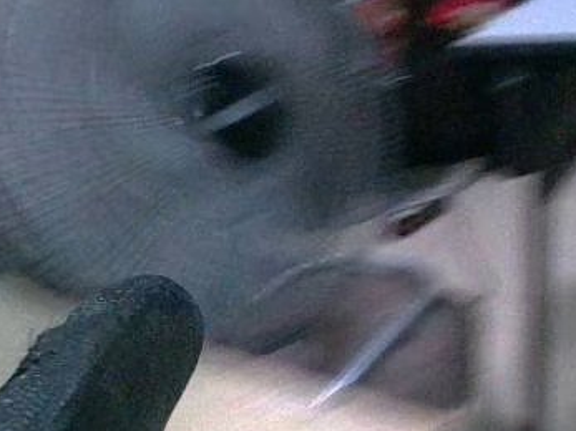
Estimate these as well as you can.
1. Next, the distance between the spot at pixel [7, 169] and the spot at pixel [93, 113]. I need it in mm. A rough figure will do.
They're about 79 millimeters apart.
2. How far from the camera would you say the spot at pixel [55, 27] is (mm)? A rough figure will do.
It's roughly 549 millimeters from the lens.
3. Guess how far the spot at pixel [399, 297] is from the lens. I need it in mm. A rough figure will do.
Roughly 766 millimeters from the viewpoint.
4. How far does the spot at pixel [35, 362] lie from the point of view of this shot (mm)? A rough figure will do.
Around 73 millimeters.
